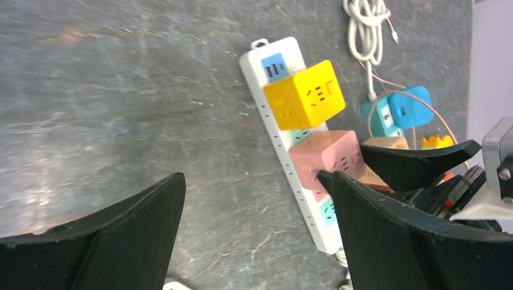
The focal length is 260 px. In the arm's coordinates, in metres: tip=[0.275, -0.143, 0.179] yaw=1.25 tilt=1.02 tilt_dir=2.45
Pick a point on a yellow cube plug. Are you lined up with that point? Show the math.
Yellow cube plug: at (305, 98)
Going straight down, the gripper lands at: (183, 167)
Offset right in the picture ≈ 0.100 m
Offset up in the picture ≈ 0.072 m
Picture right, in the arm's axes = (cos(yaw), sin(yaw)) = (cos(1.25), sin(1.25)) = (0.315, 0.949)
Picture up, in the arm's axes = (-sin(yaw), cos(yaw)) = (-0.949, 0.315)
Move = offset right × picture right + offset up × picture up = 0.100 × (0.315, 0.949) + 0.072 × (-0.949, 0.315) = (-0.037, 0.118) m
New position = tip + move = (0.275, -0.143) + (-0.037, 0.118) = (0.238, -0.025) m
Length of the move = √((-0.037)² + 0.118²) = 0.124 m
Lined up (within 0.02 m)? 0.124 ≥ 0.02, so no
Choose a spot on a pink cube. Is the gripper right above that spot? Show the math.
Pink cube: at (326, 152)
Going straight down, the gripper lands at: (183, 167)
Offset right in the picture ≈ 0.133 m
Offset up in the picture ≈ 0.017 m
Picture right, in the arm's axes = (cos(yaw), sin(yaw)) = (cos(1.25), sin(1.25)) = (0.315, 0.949)
Picture up, in the arm's axes = (-sin(yaw), cos(yaw)) = (-0.949, 0.315)
Move = offset right × picture right + offset up × picture up = 0.133 × (0.315, 0.949) + 0.017 × (-0.949, 0.315) = (0.026, 0.132) m
New position = tip + move = (0.275, -0.143) + (0.026, 0.132) = (0.301, -0.011) m
Length of the move = √(0.026² + 0.132²) = 0.135 m
Lined up (within 0.02 m)? 0.135 ≥ 0.02, so no
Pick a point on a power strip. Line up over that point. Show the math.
Power strip: at (273, 60)
Going straight down, the gripper lands at: (183, 167)
Offset right in the picture ≈ 0.098 m
Offset up in the picture ≈ 0.128 m
Picture right, in the arm's axes = (cos(yaw), sin(yaw)) = (cos(1.25), sin(1.25)) = (0.315, 0.949)
Picture up, in the arm's axes = (-sin(yaw), cos(yaw)) = (-0.949, 0.315)
Move = offset right × picture right + offset up × picture up = 0.098 × (0.315, 0.949) + 0.128 × (-0.949, 0.315) = (-0.091, 0.133) m
New position = tip + move = (0.275, -0.143) + (-0.091, 0.133) = (0.184, -0.010) m
Length of the move = √((-0.091)² + 0.133²) = 0.161 m
Lined up before the move (within 0.02 m)? 0.161 ≥ 0.02, so no
